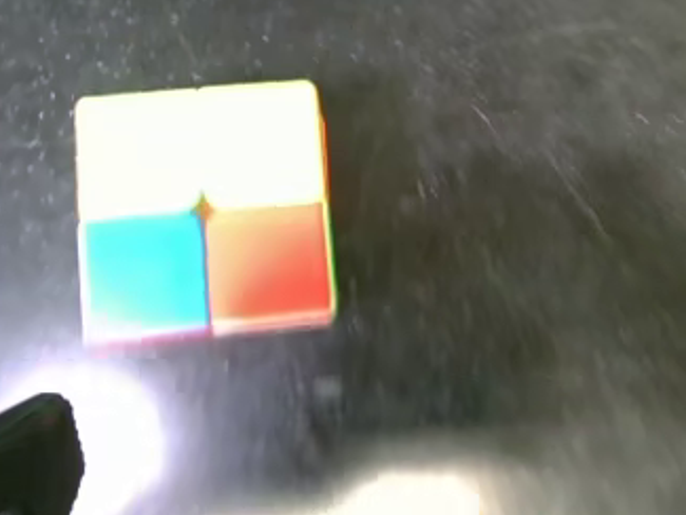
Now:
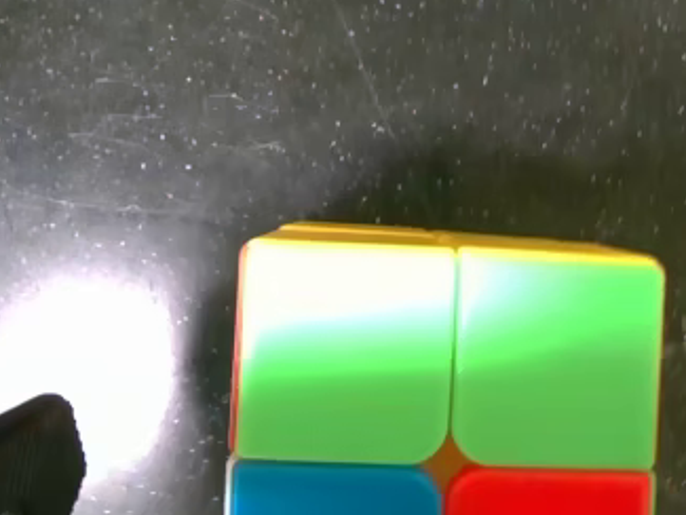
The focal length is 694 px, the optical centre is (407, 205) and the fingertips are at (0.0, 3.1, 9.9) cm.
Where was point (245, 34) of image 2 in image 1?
[104, 25]
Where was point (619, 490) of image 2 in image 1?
[303, 213]
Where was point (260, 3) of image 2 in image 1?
[112, 4]
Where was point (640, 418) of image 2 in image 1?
[309, 172]
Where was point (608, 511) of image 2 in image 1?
[299, 227]
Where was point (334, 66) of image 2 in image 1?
[164, 39]
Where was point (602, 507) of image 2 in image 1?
[295, 223]
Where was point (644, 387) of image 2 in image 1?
[309, 156]
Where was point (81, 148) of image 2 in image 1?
out of view
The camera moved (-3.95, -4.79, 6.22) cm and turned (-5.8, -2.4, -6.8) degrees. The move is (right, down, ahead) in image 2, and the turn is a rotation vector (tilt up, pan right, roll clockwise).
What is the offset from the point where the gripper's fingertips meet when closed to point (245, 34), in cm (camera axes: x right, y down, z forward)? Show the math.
In image 1: (104, 25)
Lens distortion: small
Corrected for the turn = (104, 25) rotated by (5.8, 2.4, 6.8) degrees = (156, -82)
Shift in y = -82 - 34 = -116 px
Pixels from centre = -82 - 205 = -287 px
Depth = (focal length × move down - pixels from centre × move ahead) / shift = (694 × (-4.79) - (-287) × 6.22) / (-116) = (-3324.26 - (-1785.14)) / (-116) = -1539.12 / (-116) = 13.3 cm
Right of the camera = (x - centre x) × depth / focal length = (245 - 407) × 13.3 / 694 = -3.1 cm
Down from the camera = (y - centre y) × depth / focal length = (34 - 205) × 13.3 / 694 = -3.3 cm
Offset = (right, down, depth) - fingertips = (-3.1, -3.3, 13.3) - (0.0, 3.1, 9.9) = (-3.1, -6.4, 3.4) cm
Between the fingers? no
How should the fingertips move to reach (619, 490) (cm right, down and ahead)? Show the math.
In image 1: (303, 213)
Lens distortion: small
Corrected for the turn = (303, 213) rotated by (5.8, 2.4, 6.8) degrees = (336, 132)
Shift in y = 132 - 490 = -358 px
Pixels from centre = 132 - 205 = -73 px
Depth = (focal length × move down - pixels from centre × move ahead) / shift = (694 × (-4.79) - (-73) × 6.22) / (-358) = (-3324.26 - (-454.06)) / (-358) = -2870.2 / (-358) = 8.0 cm
Right of the camera = (x - centre x) × depth / focal length = (619 - 407) × 8.0 / 694 = 2.4 cm
Down from the camera = (y - centre y) × depth / focal length = (490 - 205) × 8.0 / 694 = 3.3 cm
Offset = (right, down, depth) - fingertips = (2.4, 3.3, 8.0) - (0.0, 3.1, 9.9) = (2.4, 0.2, -1.9) cm
Between the fingers? maybe
